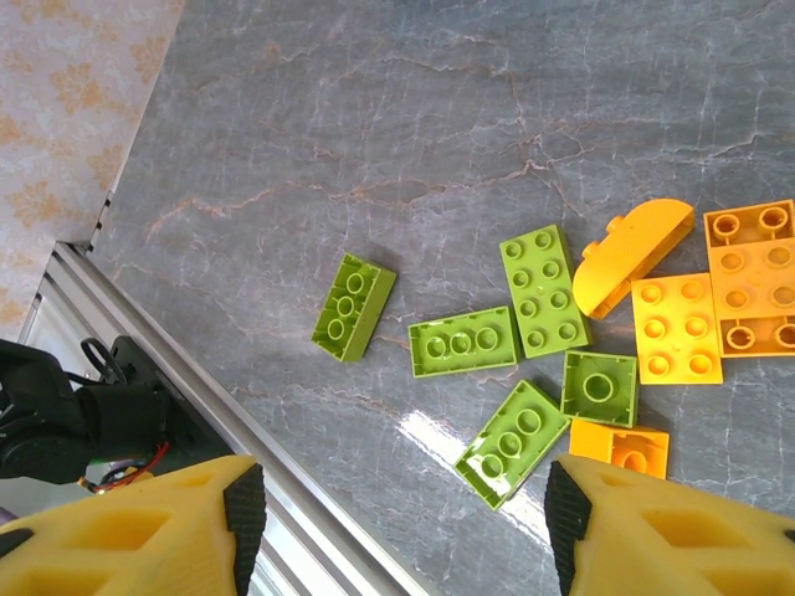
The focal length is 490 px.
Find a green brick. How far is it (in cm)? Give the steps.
Pixel: (528, 425)
Opposite edges: (474, 488), (548, 398)
Apparent size = sqrt((548 - 474)^2 + (488 - 398)^2) = 117 px
Physical size: about 6.4 cm
Distance = focal length * physical size / apparent size = 490 * 6.4 / 117 = 26.8 cm
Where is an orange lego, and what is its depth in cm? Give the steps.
Pixel: (641, 236)
Opposite edges: (575, 301), (675, 200)
Apparent size = sqrt((675 - 575)^2 + (301 - 200)^2) = 142 px
Physical size: about 6.0 cm
Distance = focal length * physical size / apparent size = 490 * 6.0 / 142 = 20.7 cm
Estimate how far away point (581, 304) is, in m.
0.223
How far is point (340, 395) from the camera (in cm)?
33.0
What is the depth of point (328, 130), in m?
0.370
